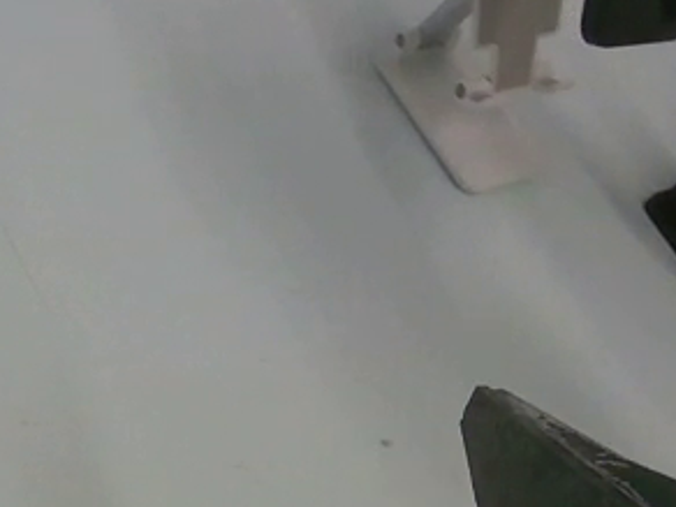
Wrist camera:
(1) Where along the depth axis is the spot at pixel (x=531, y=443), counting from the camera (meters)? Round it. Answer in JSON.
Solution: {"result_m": 0.12}
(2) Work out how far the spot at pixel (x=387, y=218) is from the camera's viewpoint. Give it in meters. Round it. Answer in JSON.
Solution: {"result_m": 0.50}
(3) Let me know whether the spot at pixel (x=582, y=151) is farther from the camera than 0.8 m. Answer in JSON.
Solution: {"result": false}
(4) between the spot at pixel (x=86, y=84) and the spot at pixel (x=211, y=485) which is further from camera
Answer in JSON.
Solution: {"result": "spot at pixel (x=86, y=84)"}
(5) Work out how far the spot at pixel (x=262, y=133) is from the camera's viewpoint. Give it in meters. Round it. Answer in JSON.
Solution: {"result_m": 0.50}
